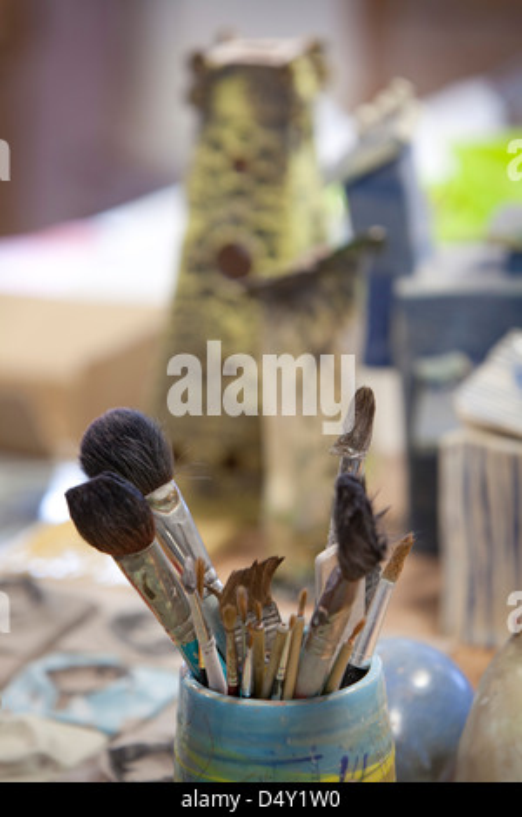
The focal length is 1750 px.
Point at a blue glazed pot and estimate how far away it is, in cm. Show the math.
Location: (286, 736)
Endpoints: (174, 739), (390, 734)
Span in the image = sqrt((390 - 174)**2 + (739 - 734)**2) = 216 px
Actual span ~ 8.7 cm
Depth = focal length * actual span / span in the image = 1750 * 8.7 / 216 = 70.5 cm
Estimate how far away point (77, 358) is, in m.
1.635
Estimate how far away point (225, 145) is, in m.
1.370
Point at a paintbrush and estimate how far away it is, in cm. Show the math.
Location: (157, 487)
Endpoints: (107, 412), (225, 652)
Span in the image = sqrt((225 - 107)**2 + (652 - 412)**2) = 267 px
Actual span ~ 11.0 cm
Depth = focal length * actual span / span in the image = 1750 * 11.0 / 267 = 72.1 cm
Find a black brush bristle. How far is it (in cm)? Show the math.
Location: (355, 529)
Endpoints: (348, 475), (362, 576)
Span in the image = sqrt((362 - 348)**2 + (576 - 475)**2) = 102 px
Actual span ~ 3.9 cm
Depth = focal length * actual span / span in the image = 1750 * 3.9 / 102 = 66.9 cm
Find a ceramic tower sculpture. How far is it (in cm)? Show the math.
Location: (240, 233)
Endpoints: (206, 501), (268, 42)
Span in the image = sqrt((268 - 206)**2 + (501 - 42)**2) = 463 px
Actual span ~ 36.5 cm
Depth = focal length * actual span / span in the image = 1750 * 36.5 / 463 = 138.0 cm
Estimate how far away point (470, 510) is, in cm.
112.0
